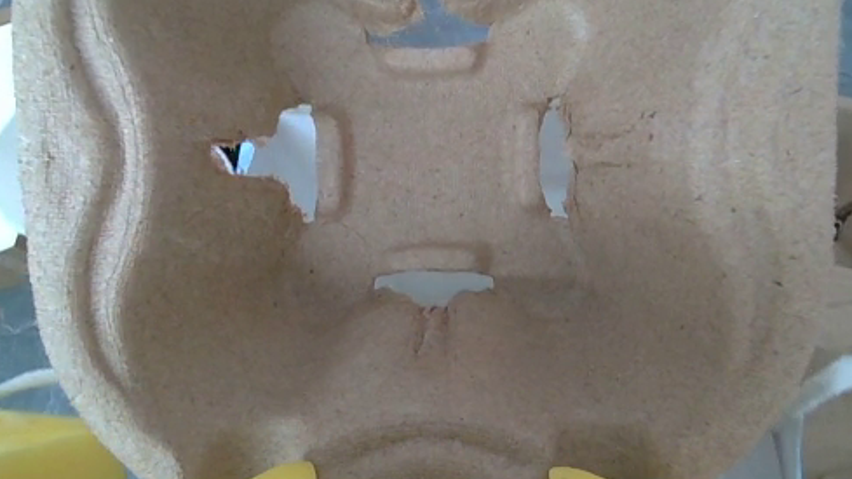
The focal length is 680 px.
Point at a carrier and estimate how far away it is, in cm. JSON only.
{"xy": [661, 182], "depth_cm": 9.7}
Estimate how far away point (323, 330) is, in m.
0.11
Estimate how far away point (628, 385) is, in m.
0.10
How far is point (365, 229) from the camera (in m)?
0.12
